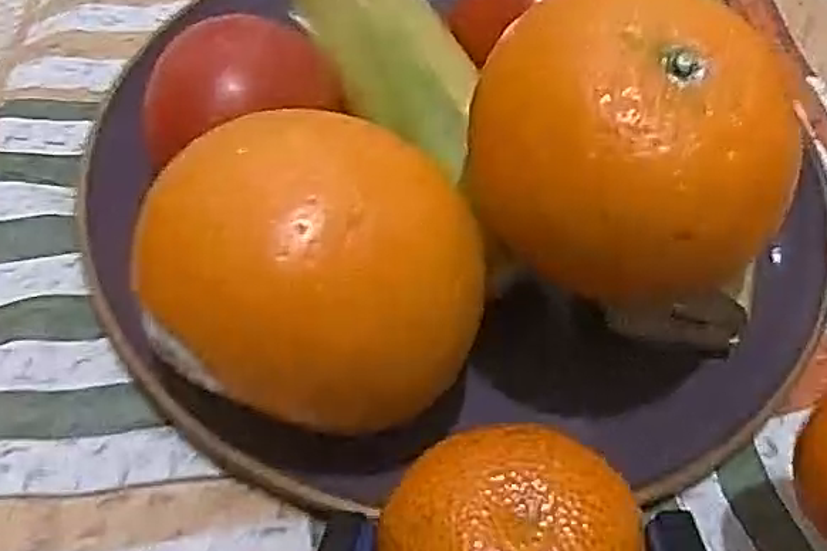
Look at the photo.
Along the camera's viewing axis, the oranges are 13.9 cm out.
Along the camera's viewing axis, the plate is 19.8 cm out.
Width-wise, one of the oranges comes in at 6.5 cm.
